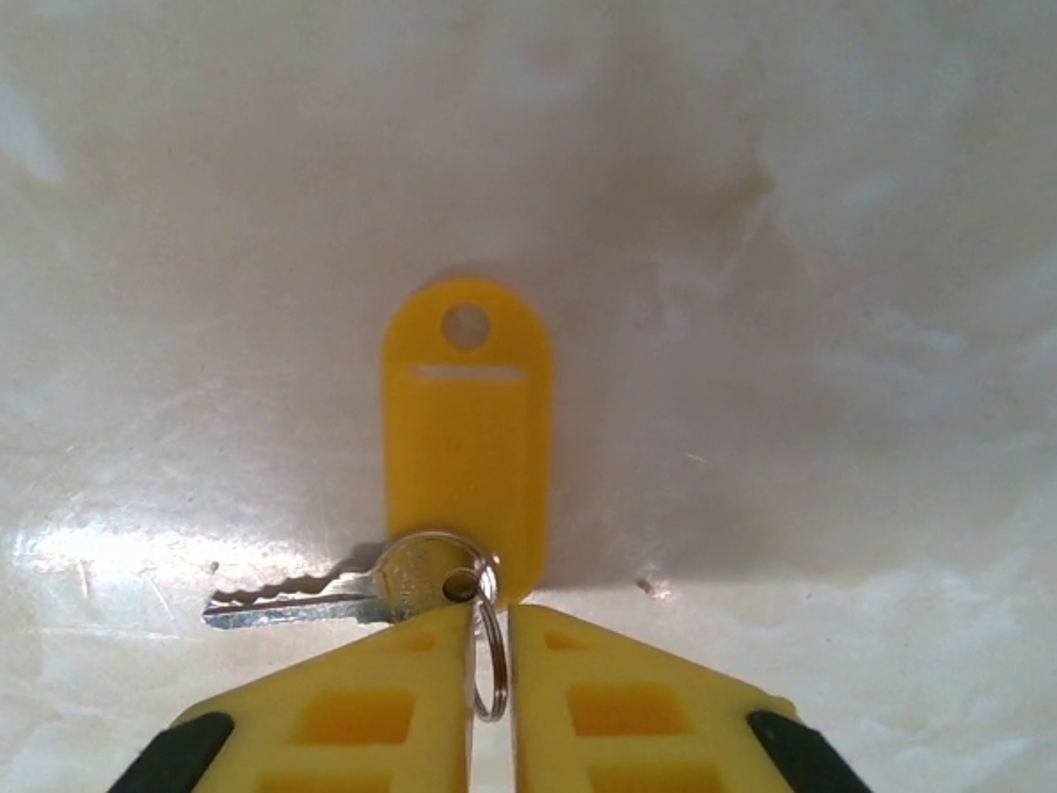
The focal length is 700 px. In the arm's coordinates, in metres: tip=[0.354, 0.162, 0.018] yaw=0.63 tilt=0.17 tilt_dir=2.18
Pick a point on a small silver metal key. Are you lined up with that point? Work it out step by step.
Small silver metal key: pixel (304, 603)
Going straight down, the gripper lands at: (493, 608)
Offset right in the image ≈ -0.027 m
Offset up in the image ≈ 0.000 m
Image right, in the arm's axes = (cos(yaw), sin(yaw)) = (cos(0.63), sin(0.63)) = (0.808, 0.589)
Image up, in the arm's axes = (-sin(yaw), cos(yaw)) = (-0.589, 0.808)
Move = offset right · image right + offset up · image up = -0.027 · (0.808, 0.589) + 0.000 · (-0.589, 0.808) = (-0.022, -0.016) m
Goal = tip + move = (0.354, 0.162) + (-0.022, -0.016) = (0.332, 0.146) m
Length of the move = √((-0.022)² + (-0.016)²) = 0.027 m
Lined up (within 0.02 m)? 0.027 ≥ 0.02, so no
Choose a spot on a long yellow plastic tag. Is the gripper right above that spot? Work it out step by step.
Long yellow plastic tag: pixel (464, 418)
Going straight down, the gripper lands at: (493, 608)
Offset right in the image ≈ -0.004 m
Offset up in the image ≈ 0.029 m
Image right, in the arm's axes = (cos(yaw), sin(yaw)) = (cos(0.63), sin(0.63)) = (0.808, 0.589)
Image up, in the arm's axes = (-sin(yaw), cos(yaw)) = (-0.589, 0.808)
Move = offset right · image right + offset up · image up = -0.004 · (0.808, 0.589) + 0.029 · (-0.589, 0.808) = (-0.020, 0.021) m
Goal = tip + move = (0.354, 0.162) + (-0.020, 0.021) = (0.334, 0.183) m
Length of the move = √((-0.020)² + 0.021²) = 0.029 m
Lined up (within 0.02 m)? 0.029 ≥ 0.02, so no
